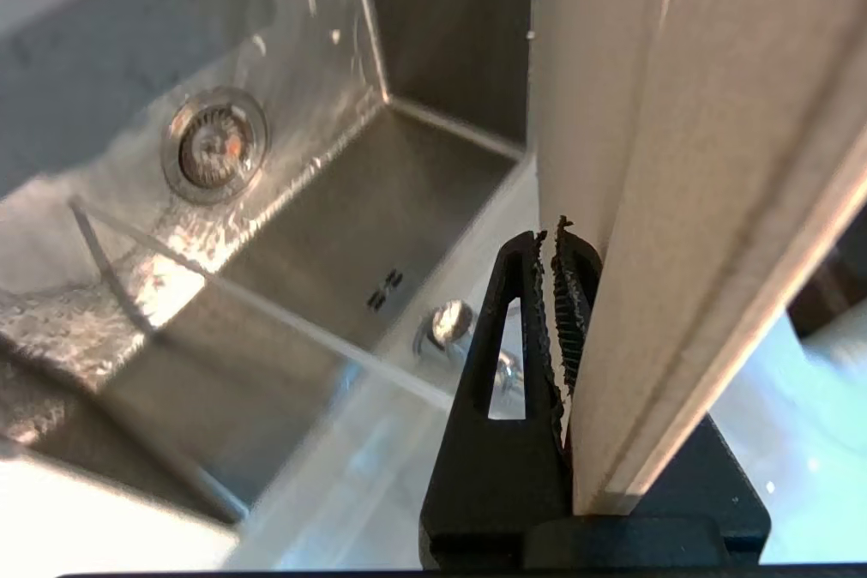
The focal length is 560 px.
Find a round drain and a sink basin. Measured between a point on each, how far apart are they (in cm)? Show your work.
Round drain: pixel (216, 130), depth: about 47.9 cm
Sink basin: pixel (117, 39), depth: about 37.7 cm
Difference in the image plane: about 4.0 cm
Depth difference = 47.9 - 37.7 = 10.2 cm
Straight-line distance = sqrt(difference in the image plane^2 + depth difference^2) = sqrt(4.0^2 + 10.2^2) = 11.0 cm
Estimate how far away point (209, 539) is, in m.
0.378
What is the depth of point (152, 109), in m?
0.420
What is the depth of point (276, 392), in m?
0.490
